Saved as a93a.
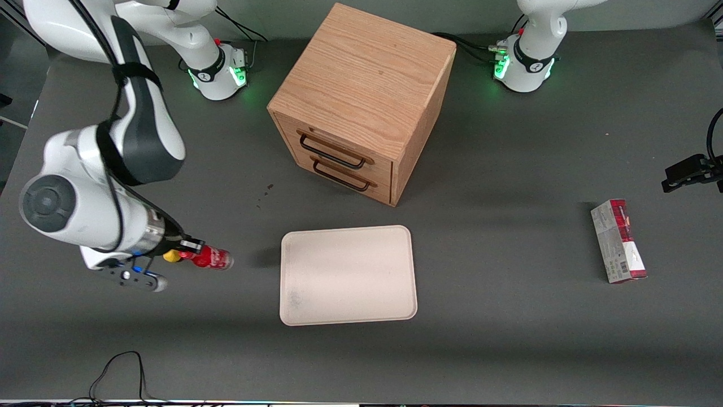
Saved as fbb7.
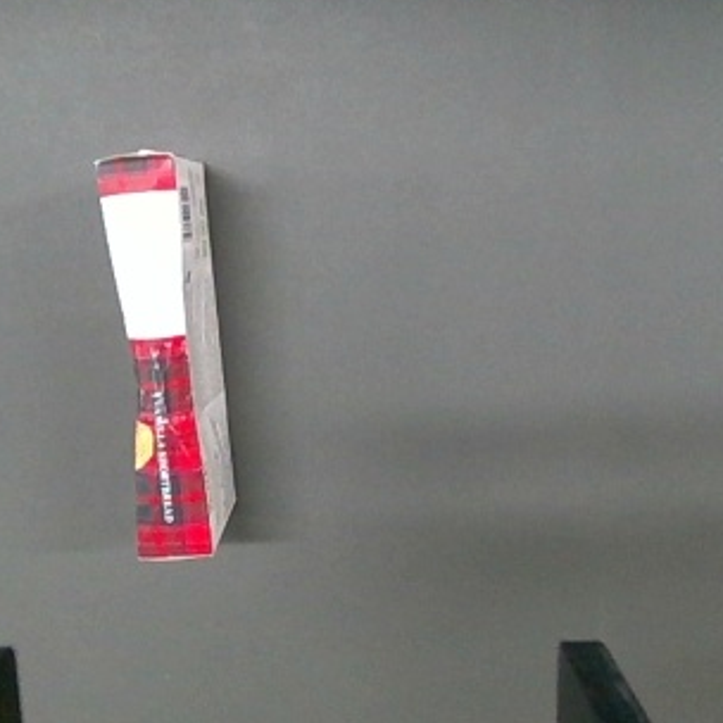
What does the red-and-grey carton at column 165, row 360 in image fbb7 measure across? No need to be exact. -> 2 inches
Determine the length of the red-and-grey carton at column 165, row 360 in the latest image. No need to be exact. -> 9 inches
